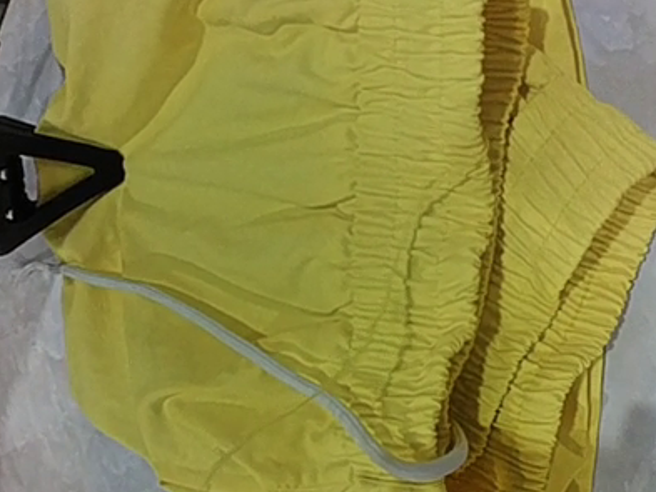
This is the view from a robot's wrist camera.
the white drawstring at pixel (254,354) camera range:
23.3 cm
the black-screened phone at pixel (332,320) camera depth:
Not found
